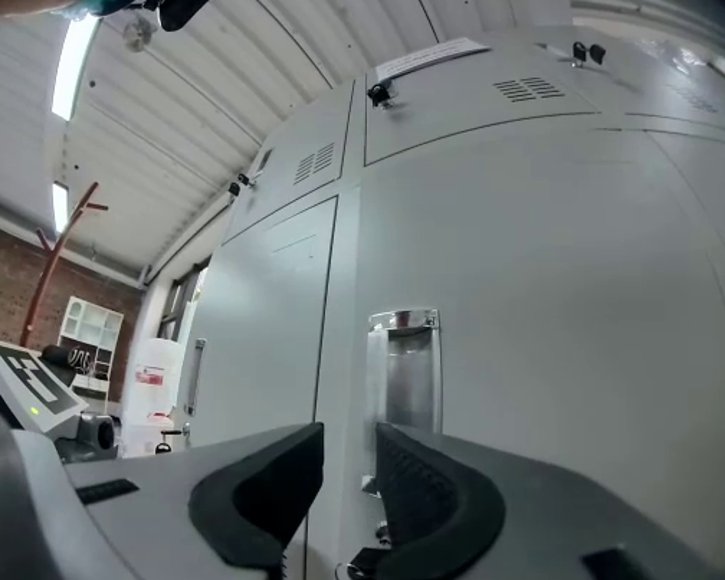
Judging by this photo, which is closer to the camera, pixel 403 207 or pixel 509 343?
pixel 509 343

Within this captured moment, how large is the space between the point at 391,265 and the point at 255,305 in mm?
154

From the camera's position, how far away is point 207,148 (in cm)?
148.2

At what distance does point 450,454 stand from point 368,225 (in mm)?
168

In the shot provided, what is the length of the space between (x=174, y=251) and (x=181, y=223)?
1.502 ft

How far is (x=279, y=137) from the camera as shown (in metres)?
0.457

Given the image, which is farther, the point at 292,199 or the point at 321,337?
the point at 292,199

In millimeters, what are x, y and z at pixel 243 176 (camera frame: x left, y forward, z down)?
(228, 376, -231)

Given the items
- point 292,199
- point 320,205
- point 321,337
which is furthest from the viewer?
point 292,199

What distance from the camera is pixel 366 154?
237mm

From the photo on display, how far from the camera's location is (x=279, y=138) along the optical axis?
1.479ft

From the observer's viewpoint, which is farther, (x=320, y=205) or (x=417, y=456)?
(x=320, y=205)

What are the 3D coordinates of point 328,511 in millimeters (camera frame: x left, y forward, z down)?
(20, 98, 143)

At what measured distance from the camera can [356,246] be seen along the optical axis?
7.13 inches

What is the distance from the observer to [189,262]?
8.267 ft

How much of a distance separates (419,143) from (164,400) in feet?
5.129

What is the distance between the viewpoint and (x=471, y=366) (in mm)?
106

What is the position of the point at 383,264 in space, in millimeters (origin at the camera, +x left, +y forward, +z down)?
(-15, 161, -19)

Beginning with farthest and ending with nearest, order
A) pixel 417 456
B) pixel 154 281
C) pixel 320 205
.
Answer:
pixel 154 281 > pixel 320 205 > pixel 417 456

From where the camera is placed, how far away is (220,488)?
0.118ft

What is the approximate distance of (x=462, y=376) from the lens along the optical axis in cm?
10.6

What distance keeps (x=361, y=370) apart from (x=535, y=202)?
163 millimetres

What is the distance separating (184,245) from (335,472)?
10.572 feet
